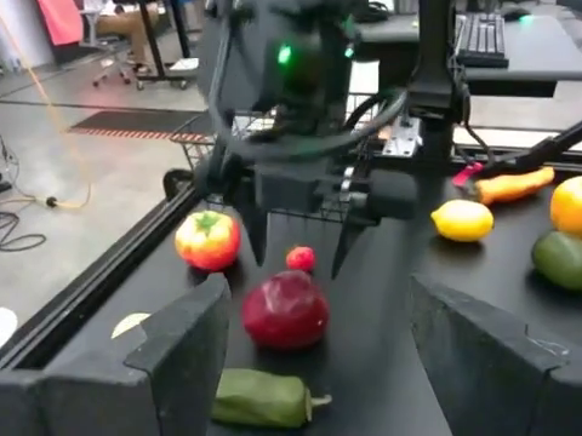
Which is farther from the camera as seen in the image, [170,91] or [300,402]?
[170,91]

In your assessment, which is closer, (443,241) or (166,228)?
(443,241)

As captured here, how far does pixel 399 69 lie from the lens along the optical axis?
0.954m

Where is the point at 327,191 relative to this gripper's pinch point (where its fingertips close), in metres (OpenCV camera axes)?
(0.017, -0.038, 0.159)

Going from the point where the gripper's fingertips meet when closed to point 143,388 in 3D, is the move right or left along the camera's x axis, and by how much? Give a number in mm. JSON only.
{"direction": "left", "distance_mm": 29}

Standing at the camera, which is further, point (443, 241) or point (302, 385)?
point (443, 241)

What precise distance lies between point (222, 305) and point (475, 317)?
54mm

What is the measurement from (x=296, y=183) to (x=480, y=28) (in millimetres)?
1110

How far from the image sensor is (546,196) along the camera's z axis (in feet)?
1.876

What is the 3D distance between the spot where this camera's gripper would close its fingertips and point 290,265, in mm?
367

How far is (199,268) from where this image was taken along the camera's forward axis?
51.1 centimetres

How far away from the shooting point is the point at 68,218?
2.336 metres

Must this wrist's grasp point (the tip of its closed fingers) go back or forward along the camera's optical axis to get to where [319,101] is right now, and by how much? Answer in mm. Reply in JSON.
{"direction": "forward", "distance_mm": 175}

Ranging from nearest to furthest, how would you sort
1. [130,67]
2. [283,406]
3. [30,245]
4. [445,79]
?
[283,406] → [445,79] → [30,245] → [130,67]

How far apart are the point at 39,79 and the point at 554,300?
20.530 feet

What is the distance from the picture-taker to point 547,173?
1.921 ft

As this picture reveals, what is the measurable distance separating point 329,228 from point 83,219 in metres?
2.171

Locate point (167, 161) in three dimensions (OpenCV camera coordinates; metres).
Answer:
(-0.892, -0.407, 2.829)

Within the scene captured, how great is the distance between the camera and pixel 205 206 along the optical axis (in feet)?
2.097

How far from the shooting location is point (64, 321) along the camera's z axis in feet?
1.443

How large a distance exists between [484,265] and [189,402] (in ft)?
1.526

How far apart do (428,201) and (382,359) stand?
29.0cm

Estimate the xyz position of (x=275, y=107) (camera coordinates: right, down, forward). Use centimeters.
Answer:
(-1.0, -7.5, 26.6)

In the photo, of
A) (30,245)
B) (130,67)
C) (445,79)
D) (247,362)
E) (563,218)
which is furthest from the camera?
(130,67)

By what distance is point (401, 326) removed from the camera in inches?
15.93

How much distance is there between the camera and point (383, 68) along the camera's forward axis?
97.1cm

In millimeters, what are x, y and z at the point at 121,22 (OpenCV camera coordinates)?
(-1808, -2089, 4150)
